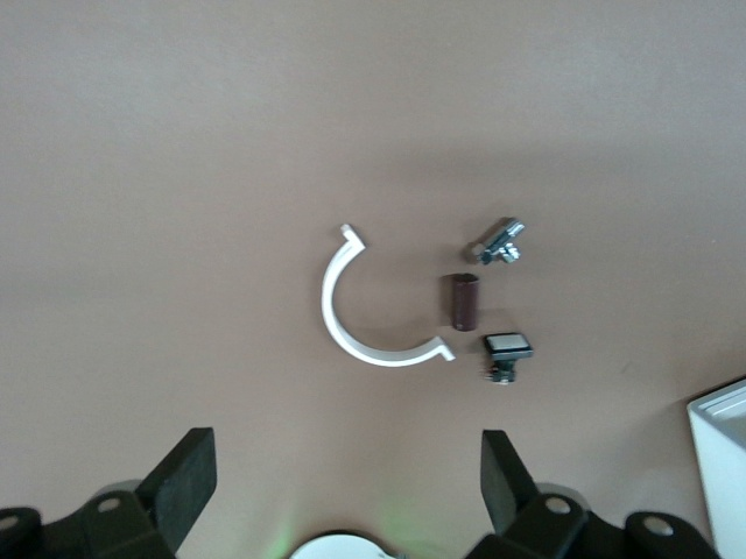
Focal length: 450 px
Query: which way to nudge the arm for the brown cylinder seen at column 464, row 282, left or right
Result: right
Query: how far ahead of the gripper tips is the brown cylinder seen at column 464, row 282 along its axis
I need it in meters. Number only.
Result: 0.337
